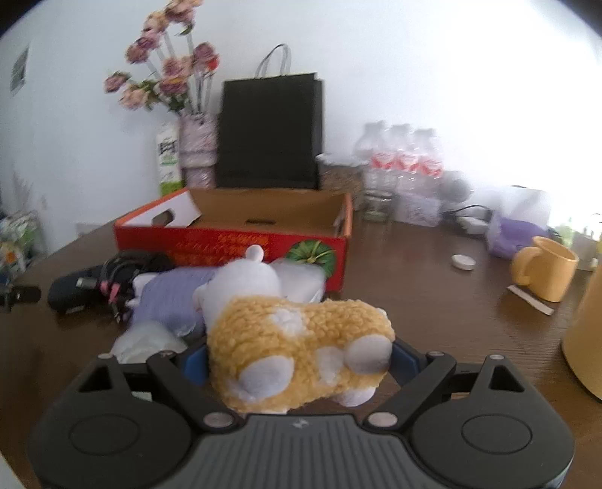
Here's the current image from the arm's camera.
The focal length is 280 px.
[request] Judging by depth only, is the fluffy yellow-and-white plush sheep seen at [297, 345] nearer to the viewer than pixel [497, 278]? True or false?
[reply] true
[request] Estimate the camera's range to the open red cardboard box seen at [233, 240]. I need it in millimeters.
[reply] 317mm
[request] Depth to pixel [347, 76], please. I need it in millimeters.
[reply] 585mm
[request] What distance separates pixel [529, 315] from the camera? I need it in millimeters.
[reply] 287mm
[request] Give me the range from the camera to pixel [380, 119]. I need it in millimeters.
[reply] 620mm
